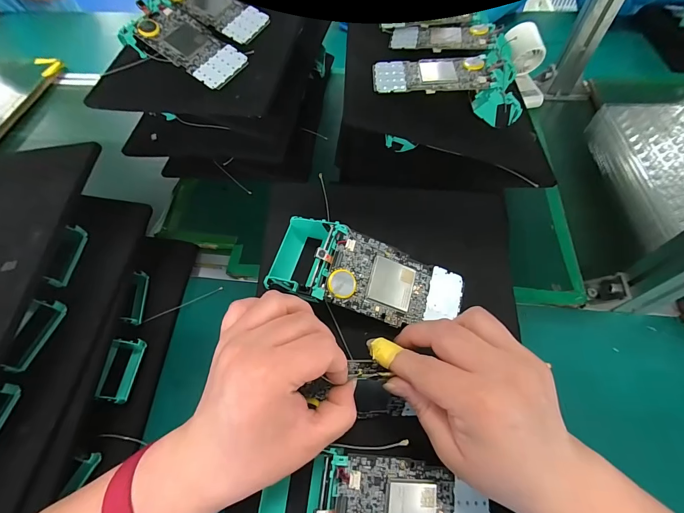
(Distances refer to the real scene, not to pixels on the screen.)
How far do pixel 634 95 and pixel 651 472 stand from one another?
705 mm

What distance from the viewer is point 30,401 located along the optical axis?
311 mm

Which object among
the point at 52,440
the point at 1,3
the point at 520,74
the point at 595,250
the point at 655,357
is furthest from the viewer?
the point at 1,3

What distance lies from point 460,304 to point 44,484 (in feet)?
1.332

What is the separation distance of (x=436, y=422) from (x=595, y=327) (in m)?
0.342

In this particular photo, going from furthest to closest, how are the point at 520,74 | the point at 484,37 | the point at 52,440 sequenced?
1. the point at 520,74
2. the point at 484,37
3. the point at 52,440

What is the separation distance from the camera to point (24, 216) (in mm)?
317

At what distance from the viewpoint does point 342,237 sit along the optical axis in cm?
29.1

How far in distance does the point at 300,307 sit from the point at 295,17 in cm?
43.1

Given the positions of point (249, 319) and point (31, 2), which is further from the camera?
point (31, 2)

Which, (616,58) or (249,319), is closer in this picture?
(249,319)

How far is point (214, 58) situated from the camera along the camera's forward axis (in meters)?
0.414

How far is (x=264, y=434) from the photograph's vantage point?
0.594 ft

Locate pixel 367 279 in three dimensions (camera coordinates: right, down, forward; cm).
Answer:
(2.2, 2.0, 29.0)

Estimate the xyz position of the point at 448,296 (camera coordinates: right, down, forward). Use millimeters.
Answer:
(100, 38, 312)

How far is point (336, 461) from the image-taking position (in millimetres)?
221

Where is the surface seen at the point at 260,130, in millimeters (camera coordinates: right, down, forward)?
(-111, -171, 451)

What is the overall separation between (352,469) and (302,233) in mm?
202

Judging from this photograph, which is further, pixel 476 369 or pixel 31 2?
pixel 31 2

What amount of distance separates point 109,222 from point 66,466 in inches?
9.88

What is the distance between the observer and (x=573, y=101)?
65.5 cm

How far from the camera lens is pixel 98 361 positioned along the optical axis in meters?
0.349

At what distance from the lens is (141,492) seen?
190 millimetres
